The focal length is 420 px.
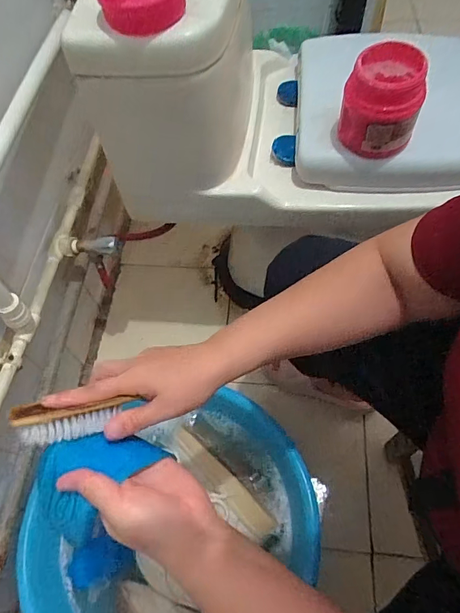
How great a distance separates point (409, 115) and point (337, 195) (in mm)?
143

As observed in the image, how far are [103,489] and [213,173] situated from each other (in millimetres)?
450

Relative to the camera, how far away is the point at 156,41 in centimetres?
43.7

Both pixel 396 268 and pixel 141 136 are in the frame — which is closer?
pixel 396 268

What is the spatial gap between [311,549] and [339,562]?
12.0cm

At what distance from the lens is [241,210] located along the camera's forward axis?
2.139 feet

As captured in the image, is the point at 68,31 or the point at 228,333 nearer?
the point at 228,333

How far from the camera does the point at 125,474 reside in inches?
13.22

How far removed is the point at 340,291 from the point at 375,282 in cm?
3.4

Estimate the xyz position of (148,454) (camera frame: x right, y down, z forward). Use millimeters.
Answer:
(-71, 130, 365)

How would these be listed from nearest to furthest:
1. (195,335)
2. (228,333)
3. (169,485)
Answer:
(169,485) → (228,333) → (195,335)

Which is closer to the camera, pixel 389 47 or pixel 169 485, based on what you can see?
pixel 169 485

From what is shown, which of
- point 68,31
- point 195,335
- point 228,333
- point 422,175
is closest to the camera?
point 228,333

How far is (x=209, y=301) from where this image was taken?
102.7 centimetres

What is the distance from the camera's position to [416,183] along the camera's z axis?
1.974 ft

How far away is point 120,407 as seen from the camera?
0.369 m

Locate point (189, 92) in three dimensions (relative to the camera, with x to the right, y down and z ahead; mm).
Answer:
(-48, -252, 489)

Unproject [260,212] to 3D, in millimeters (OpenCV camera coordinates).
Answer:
(48, -147, 647)

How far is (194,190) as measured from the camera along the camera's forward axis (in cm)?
61.7

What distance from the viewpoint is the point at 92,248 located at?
73.6cm

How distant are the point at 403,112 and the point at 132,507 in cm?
53.1

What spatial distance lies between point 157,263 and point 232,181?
0.508m

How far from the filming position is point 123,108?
0.508 metres
